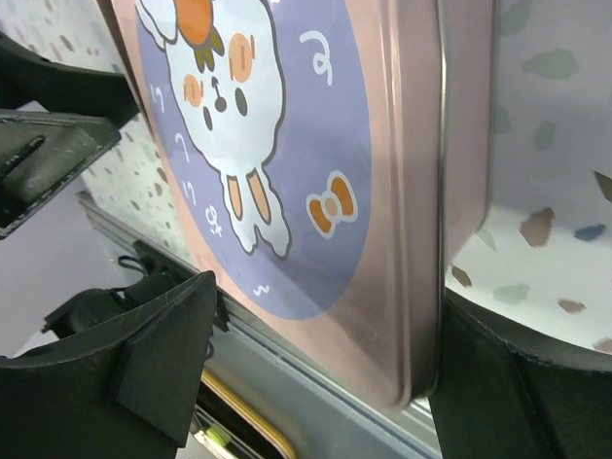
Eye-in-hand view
[request] Distance, the lid at (316, 142) to point (164, 28)?
[A] 27.4 cm
[B] 5.7 cm
[C] 9.6 cm
[D] 16.2 cm
[reply] [C]
[request] How far is point (506, 40) away from point (40, 279)?
[A] 130.3 cm
[B] 76.6 cm
[C] 221.9 cm
[D] 45.0 cm
[reply] [B]
[request] the camera and the lid at (316, 142) less than 20 cm apart?
[A] No
[B] Yes
[reply] [B]
[request] Can you measure point (545, 246) to point (509, 425)?
[A] 12.0 cm
[B] 6.3 cm
[reply] [A]
